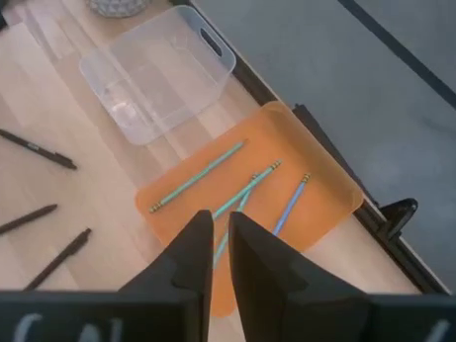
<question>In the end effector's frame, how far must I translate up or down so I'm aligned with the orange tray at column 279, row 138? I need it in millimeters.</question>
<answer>Move the gripper 64 millimeters down.</answer>
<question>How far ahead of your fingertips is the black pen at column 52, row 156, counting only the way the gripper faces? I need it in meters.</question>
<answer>Still 0.366 meters.</answer>
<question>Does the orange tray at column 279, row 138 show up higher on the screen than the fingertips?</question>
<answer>Yep.</answer>
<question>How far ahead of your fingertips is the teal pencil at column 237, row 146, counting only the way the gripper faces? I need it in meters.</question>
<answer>Still 0.384 meters.</answer>
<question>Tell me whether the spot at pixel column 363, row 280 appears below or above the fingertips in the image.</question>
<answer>The spot at pixel column 363, row 280 appears below the fingertips in the image.</answer>
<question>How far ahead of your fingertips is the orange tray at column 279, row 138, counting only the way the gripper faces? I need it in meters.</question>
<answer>Still 0.387 meters.</answer>
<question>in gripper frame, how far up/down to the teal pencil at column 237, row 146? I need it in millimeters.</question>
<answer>The gripper should go 76 millimeters down.</answer>
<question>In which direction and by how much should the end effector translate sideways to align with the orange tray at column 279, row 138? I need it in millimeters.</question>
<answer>124 millimeters to the right.</answer>
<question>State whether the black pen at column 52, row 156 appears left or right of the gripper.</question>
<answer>From what I can see, left.</answer>
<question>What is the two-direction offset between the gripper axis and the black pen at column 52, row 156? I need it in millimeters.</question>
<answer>The gripper should go 221 millimeters to the left and 86 millimeters down.</answer>
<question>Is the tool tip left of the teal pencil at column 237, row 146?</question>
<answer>yep</answer>
